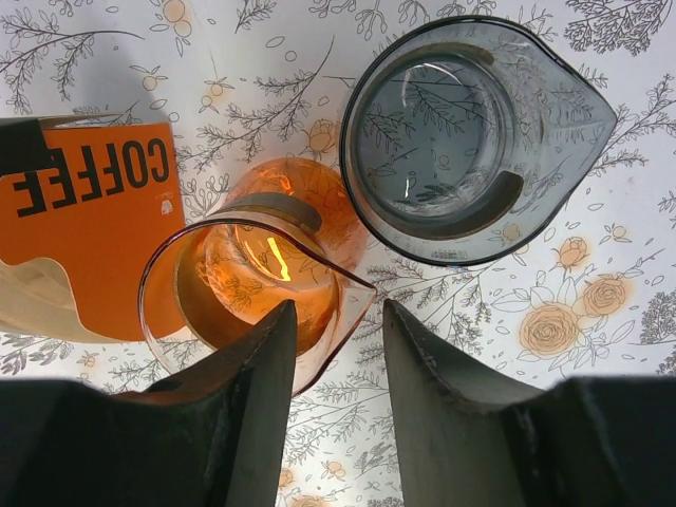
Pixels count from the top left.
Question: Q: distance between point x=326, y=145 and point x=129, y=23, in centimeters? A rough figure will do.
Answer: Somewhere around 13 cm.

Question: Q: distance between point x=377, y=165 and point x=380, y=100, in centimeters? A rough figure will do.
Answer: Somewhere around 4 cm.

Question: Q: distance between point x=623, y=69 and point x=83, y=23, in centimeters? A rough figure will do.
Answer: Somewhere around 31 cm.

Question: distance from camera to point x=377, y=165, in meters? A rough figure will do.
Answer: Roughly 0.25 m.

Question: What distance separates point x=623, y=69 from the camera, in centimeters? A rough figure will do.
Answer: Somewhere near 23 cm.

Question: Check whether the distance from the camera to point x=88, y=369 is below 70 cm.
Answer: Yes.

